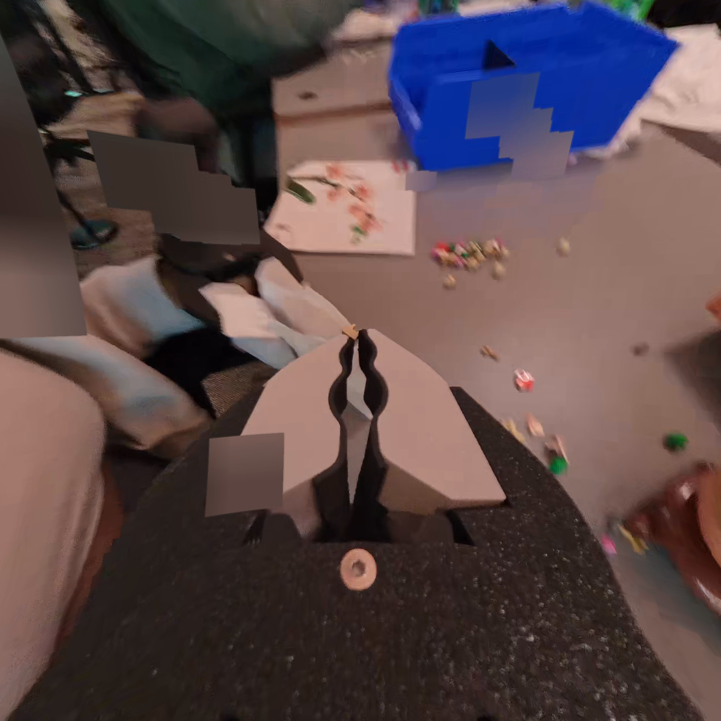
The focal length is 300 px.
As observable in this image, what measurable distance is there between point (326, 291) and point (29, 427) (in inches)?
9.24

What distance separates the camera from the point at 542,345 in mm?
259

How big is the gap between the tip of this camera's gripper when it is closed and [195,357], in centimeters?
24.7

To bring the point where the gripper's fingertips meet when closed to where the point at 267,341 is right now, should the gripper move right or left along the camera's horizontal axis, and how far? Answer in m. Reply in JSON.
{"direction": "left", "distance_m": 0.061}

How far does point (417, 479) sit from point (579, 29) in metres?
0.717

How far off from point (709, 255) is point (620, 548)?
31.7 cm

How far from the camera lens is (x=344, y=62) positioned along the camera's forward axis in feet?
2.184

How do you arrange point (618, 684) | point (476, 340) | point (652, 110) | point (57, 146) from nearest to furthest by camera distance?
point (618, 684) < point (476, 340) < point (652, 110) < point (57, 146)

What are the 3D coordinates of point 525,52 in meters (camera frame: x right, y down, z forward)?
(0.256, -0.478, 0.470)

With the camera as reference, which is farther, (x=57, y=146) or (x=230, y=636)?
(x=57, y=146)

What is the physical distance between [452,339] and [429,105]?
0.922 feet

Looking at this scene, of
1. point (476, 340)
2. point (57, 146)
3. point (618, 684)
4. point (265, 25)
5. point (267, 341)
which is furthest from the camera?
point (57, 146)

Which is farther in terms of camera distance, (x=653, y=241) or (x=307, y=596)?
(x=653, y=241)

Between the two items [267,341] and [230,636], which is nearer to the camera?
[230,636]

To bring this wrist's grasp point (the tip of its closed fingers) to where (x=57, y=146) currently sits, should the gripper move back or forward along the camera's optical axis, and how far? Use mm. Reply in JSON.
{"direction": "forward", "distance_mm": 1699}

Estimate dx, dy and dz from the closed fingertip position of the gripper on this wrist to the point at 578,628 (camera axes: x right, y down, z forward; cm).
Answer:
(3.3, 4.9, -10.0)

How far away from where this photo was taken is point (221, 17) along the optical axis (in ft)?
1.836

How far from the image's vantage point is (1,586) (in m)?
0.141

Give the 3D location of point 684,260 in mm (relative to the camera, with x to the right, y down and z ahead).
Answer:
(323, -100, 302)

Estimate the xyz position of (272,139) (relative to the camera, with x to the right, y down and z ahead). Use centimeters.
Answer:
(-22.5, -56.6, 77.5)

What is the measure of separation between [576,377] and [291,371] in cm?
24.1

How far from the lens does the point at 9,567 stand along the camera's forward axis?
146 mm

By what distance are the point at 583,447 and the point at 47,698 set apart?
0.861ft

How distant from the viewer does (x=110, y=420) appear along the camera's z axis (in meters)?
0.274

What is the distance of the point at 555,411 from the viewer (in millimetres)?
227

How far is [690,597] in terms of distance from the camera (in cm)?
16.6

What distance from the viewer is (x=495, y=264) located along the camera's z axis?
0.316 metres
